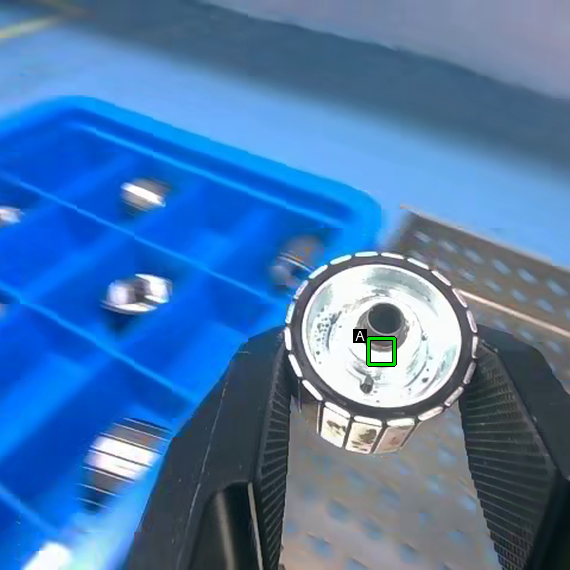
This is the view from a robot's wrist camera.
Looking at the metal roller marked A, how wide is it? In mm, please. Approx. 35 millimeters
